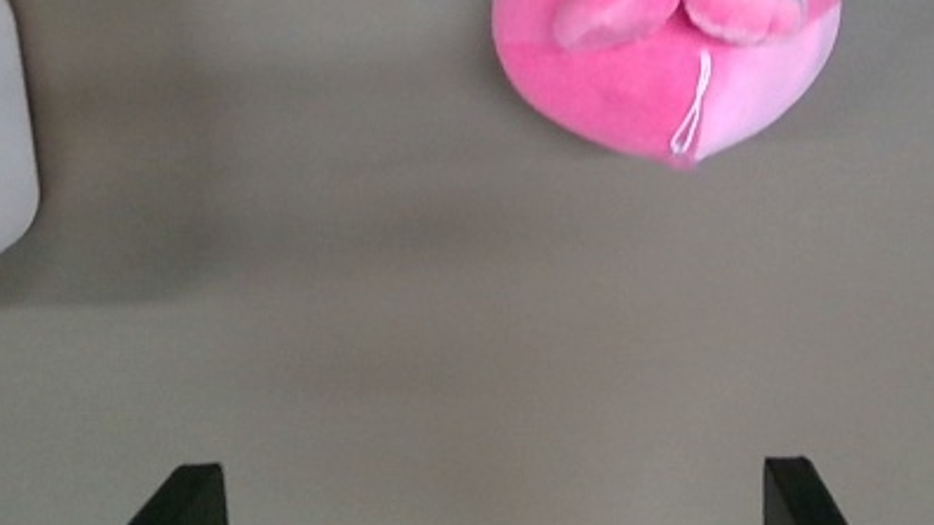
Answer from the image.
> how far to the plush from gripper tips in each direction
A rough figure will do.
65 millimeters to the right; 93 millimeters up; 265 millimeters forward
